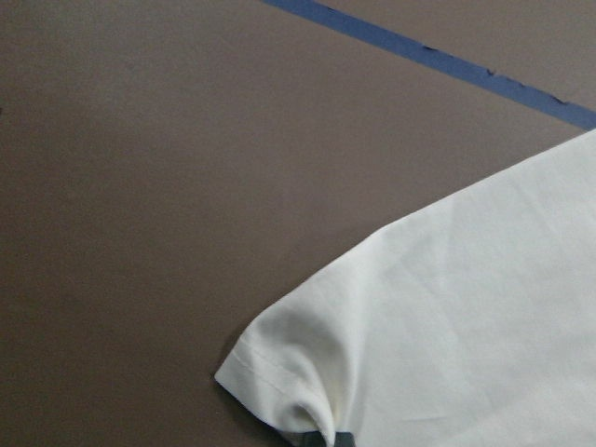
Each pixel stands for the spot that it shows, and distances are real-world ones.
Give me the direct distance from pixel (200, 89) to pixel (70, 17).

69 mm

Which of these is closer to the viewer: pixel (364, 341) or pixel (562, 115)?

Pixel (364, 341)

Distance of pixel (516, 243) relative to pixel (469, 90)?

71 mm

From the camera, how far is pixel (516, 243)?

178 mm

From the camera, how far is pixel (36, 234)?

172 mm

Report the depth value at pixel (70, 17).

192 mm

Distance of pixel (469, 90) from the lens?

194 mm

